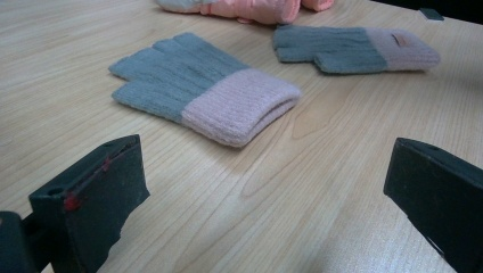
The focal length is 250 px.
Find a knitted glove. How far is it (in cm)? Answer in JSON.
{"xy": [191, 85], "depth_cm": 19.8}
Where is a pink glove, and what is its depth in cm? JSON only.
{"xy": [269, 11], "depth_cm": 28.7}
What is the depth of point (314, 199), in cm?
14.0
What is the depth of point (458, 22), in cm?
35.2
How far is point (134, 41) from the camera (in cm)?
27.4
